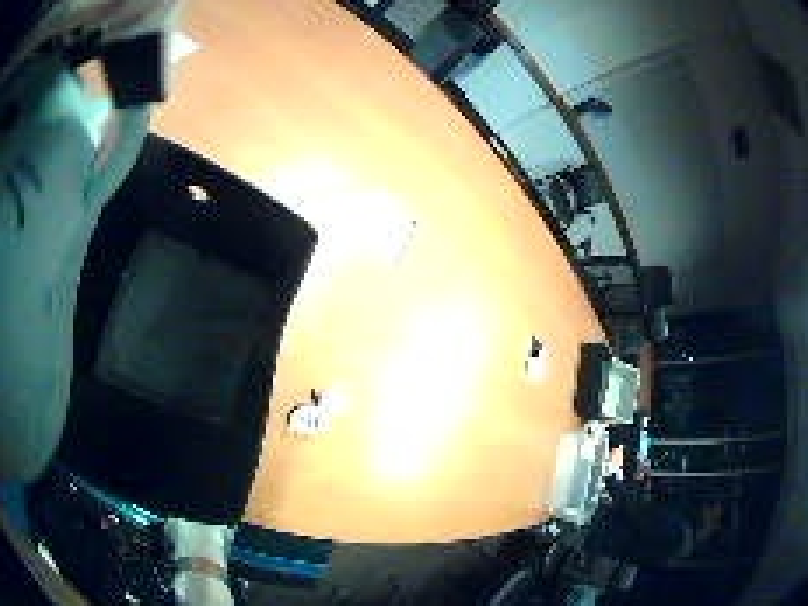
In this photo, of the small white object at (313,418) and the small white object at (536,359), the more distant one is the small white object at (536,359).
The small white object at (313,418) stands 50 mm high.
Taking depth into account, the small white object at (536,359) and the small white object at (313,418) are 887 mm apart.
